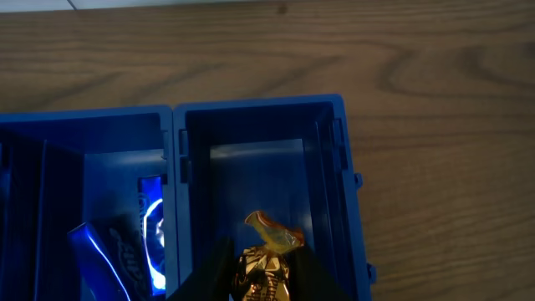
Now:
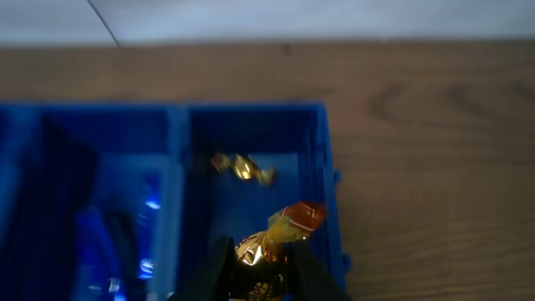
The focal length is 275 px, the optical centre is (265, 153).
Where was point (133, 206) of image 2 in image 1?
[130, 210]
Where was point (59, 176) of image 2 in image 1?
[41, 193]
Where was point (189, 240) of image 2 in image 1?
[202, 257]
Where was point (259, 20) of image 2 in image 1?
out of view
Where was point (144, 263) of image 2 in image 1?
[152, 272]
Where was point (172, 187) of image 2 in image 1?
[179, 208]
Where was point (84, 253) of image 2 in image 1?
[87, 273]
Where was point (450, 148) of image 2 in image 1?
[459, 121]
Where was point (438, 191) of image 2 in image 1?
[445, 168]
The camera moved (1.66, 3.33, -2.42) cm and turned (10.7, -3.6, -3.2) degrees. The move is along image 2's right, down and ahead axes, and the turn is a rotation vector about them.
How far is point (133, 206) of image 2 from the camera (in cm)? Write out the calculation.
In image 1: (130, 210)
Lens distortion: small
Without the rotation = (130, 210) rotated by (-10.7, 3.6, 3.2) degrees = (140, 256)
Parallax in y = 256 - 206 = 50 px
Pixels from centre = 256 - 153 = 103 px
Depth = (focal length · move down - pixels from centre · move ahead) / parallax = (275 · 3.33 - 103 · (-2.42)) / 50 = (915.75 - (-249.26)) / 50 = 1165.01 / 50 = 23.3 cm
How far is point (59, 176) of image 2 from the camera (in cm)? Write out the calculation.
In image 1: (41, 193)
Lens distortion: small
Without the rotation = (41, 193) rotated by (-10.7, 3.6, 3.2) degrees = (57, 232)
Parallax in y = 232 - 176 = 56 px
Pixels from centre = 232 - 153 = 79 px
Depth = (focal length · move down - pixels from centre · move ahead) / parallax = (275 · 3.33 - 79 · (-2.42)) / 56 = (915.75 - (-191.18)) / 56 = 1106.93 / 56 = 19.8 cm
